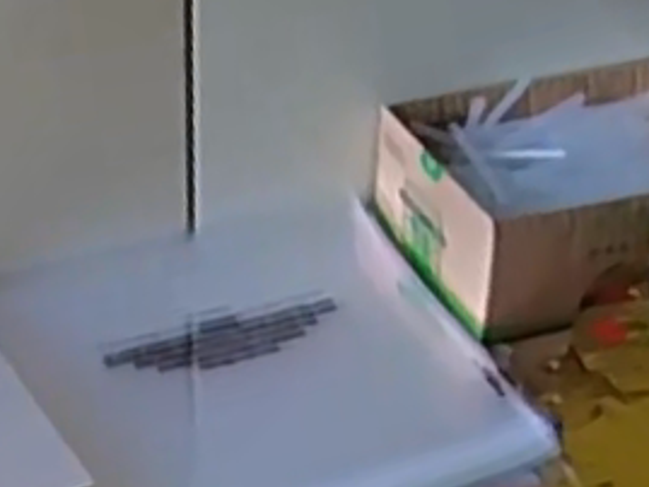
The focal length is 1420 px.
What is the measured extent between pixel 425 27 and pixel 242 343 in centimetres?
24.9

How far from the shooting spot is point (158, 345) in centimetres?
66.7

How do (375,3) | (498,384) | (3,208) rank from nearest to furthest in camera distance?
(498,384) < (3,208) < (375,3)

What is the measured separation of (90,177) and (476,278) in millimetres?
206

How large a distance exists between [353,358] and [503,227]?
0.095 metres

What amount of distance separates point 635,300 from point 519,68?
209mm

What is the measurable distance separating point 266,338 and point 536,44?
11.28 inches

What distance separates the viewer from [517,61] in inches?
33.60

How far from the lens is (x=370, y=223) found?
0.762 meters

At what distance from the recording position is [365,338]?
0.689m

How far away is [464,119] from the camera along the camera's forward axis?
75.4 cm

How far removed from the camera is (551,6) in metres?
0.848

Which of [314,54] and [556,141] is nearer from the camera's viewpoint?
[556,141]

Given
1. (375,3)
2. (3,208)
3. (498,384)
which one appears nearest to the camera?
(498,384)

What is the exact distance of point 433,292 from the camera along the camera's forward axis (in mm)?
710

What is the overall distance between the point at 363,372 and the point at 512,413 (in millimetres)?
77

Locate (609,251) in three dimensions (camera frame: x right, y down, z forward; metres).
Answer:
(0.139, 0.004, 0.687)

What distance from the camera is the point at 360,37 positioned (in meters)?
0.816

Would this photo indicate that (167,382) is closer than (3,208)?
Yes

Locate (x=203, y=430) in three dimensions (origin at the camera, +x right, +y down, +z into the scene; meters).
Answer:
(-0.054, 0.083, 0.635)

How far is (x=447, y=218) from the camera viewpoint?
0.691 m

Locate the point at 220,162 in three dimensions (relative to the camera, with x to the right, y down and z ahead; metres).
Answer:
(-0.059, -0.046, 0.813)
